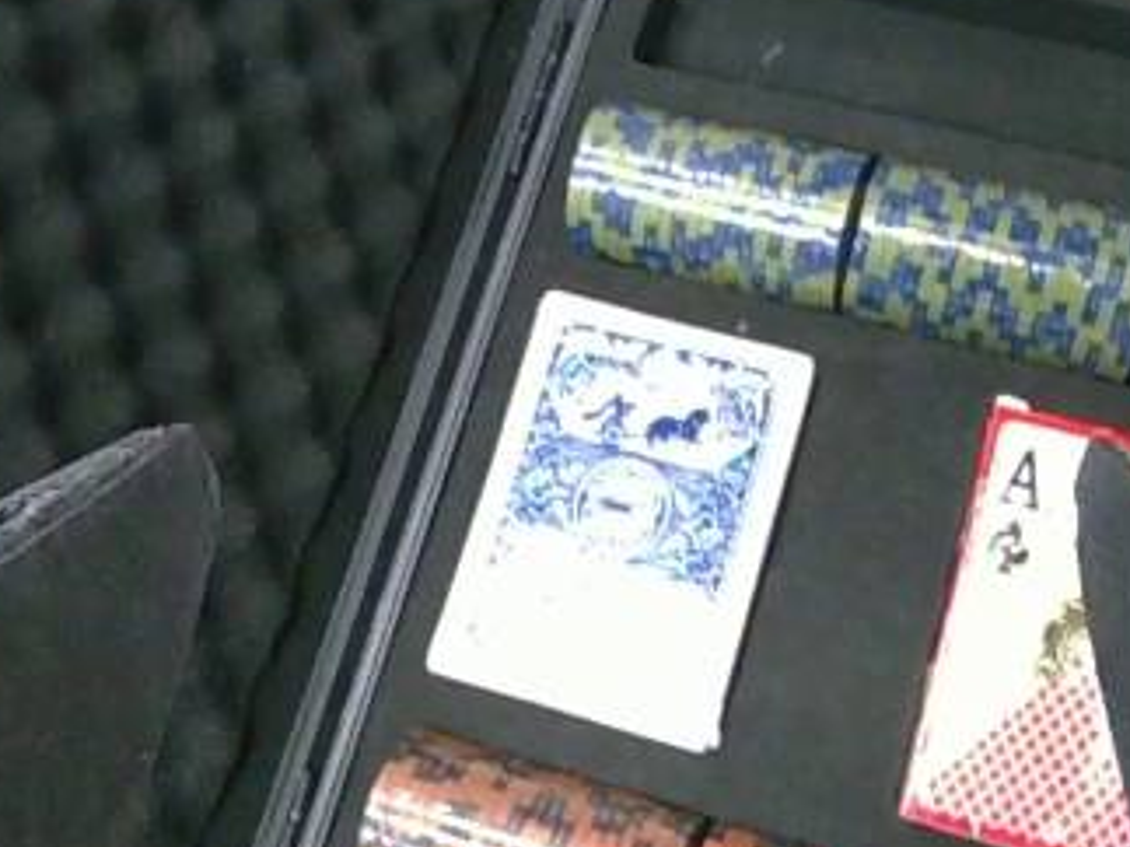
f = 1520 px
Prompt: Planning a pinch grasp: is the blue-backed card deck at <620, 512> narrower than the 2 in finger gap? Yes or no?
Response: No.

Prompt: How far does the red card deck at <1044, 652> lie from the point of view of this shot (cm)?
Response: ~31.7 cm.

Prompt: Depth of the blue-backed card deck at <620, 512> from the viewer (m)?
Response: ~0.339 m.

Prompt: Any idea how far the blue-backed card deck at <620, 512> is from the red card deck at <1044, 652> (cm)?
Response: ~9.6 cm.

